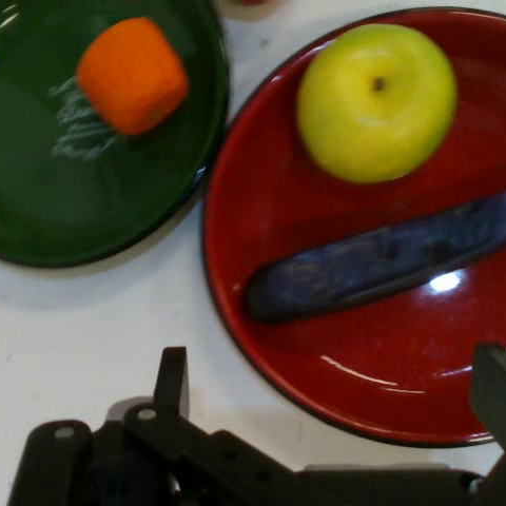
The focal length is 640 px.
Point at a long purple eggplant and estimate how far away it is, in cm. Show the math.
Pixel: (371, 266)
Endpoints: (390, 226), (410, 287)
Span in the image = √((410 - 390)² + (287 - 226)²) = 64 px
Actual span ≈ 3.5 cm
Distance = focal length · actual span / span in the image = 640 · 3.5 / 64 = 35.0 cm
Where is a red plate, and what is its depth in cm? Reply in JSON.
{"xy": [381, 369], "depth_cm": 37.1}
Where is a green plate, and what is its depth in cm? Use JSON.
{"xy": [34, 179], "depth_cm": 44.6}
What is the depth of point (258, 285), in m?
0.365
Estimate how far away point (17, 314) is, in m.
0.434
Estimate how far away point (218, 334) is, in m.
0.399
